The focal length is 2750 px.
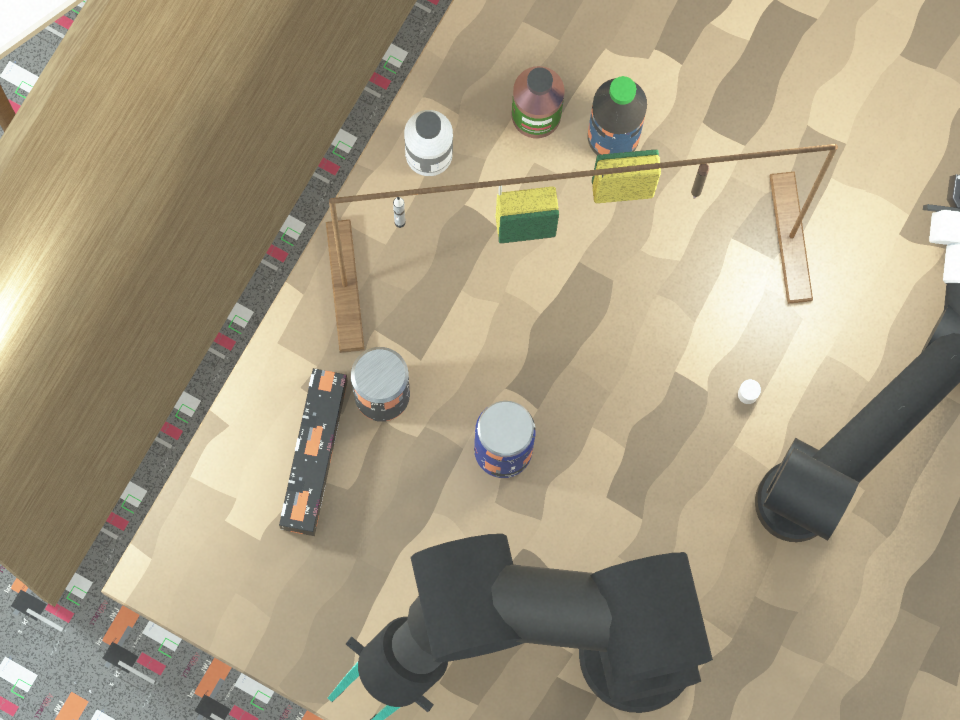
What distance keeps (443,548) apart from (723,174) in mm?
727

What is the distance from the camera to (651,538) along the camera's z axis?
323.8 cm

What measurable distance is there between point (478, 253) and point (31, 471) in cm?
67.3

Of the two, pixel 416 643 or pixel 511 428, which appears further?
pixel 511 428

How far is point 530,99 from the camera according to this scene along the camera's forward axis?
323.0cm

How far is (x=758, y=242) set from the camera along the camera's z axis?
3.31 metres

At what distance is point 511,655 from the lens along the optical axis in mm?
3207

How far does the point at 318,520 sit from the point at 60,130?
2.034 ft

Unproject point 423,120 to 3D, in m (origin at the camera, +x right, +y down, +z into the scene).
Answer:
(-0.066, -0.279, 3.212)

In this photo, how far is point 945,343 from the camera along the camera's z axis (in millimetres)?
3179

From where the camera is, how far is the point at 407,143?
3245 mm

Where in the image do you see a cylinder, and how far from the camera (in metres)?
[749,391], 3.248 metres

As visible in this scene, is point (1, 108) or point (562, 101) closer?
point (562, 101)

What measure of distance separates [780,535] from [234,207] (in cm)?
103.7

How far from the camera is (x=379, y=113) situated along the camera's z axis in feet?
14.09

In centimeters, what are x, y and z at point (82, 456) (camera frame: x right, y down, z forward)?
(-54.4, 13.2, 377.1)

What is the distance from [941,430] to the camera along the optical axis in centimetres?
326.8

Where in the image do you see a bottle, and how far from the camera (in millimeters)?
(428, 142), 3227 millimeters
